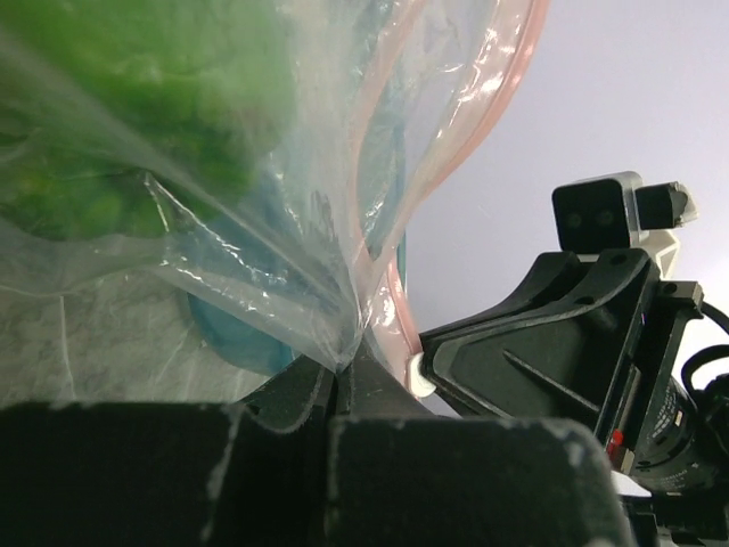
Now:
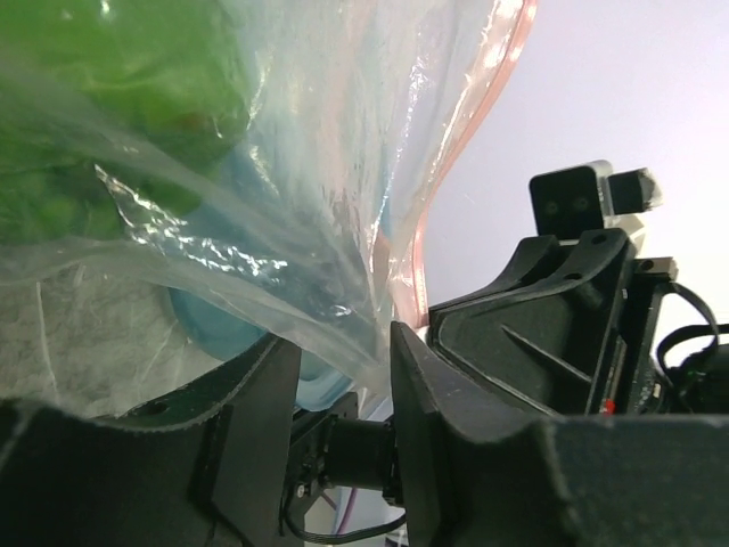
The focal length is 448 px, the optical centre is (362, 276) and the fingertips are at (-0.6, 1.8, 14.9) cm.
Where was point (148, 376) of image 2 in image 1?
[162, 379]
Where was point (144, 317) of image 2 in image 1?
[161, 319]
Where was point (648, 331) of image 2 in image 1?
[667, 358]
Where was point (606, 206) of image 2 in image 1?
[633, 221]
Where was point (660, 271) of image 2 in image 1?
[683, 296]
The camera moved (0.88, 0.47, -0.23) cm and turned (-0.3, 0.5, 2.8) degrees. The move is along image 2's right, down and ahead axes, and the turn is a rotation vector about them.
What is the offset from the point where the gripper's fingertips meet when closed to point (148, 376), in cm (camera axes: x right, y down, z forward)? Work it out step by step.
Match in image 1: (162, 379)
Lens distortion: small
Corrected for the turn = (162, 379) rotated by (0.3, -0.5, -2.8) degrees = (163, 387)
Parallax in x = 163 − 148 = 15 px
Pixels from centre = 163 − 362 = -199 px
Depth = (focal length × move right − pixels from centre × move ahead) / parallax = (448 × 0.88 − (-199) × (-0.23)) / 15 = (394.24 − 45.77) / 15 = 348.47 / 15 = 23.2 cm
Right of the camera = (x − centre x) × depth / focal length = (148 − 362) × 23.2 / 448 = -11.1 cm
Down from the camera = (y − centre y) × depth / focal length = (376 − 276) × 23.2 / 448 = 5.2 cm
From the fingertips = (right, down, depth) − fingertips = (-11.1, 5.2, 23.2) − (-0.6, 1.8, 14.9) = (-10.5, 3.4, 8.3) cm
If I closed now, would that point be between the fingertips? no
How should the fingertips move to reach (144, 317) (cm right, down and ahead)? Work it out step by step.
Match in image 1: (161, 319)
Lens distortion: small
Corrected for the turn = (161, 319) rotated by (0.3, -0.5, -2.8) degrees = (159, 327)
Parallax in x = 159 − 144 = 15 px
Pixels from centre = 159 − 362 = -203 px
Depth = (focal length × move right − pixels from centre × move ahead) / parallax = (448 × 0.88 − (-203) × (-0.23)) / 15 = (394.24 − 46.69) / 15 = 347.55 / 15 = 23.2 cm
Right of the camera ≈ -11.4 cm
Down from the camera ≈ 2.1 cm
From the fingertips = (right, down, depth) − fingertips = (-11.4, 2.1, 23.2) − (-0.6, 1.8, 14.9) = (-10.8, 0.3, 8.3) cm
If I closed now, would that point be between the fingertips? no
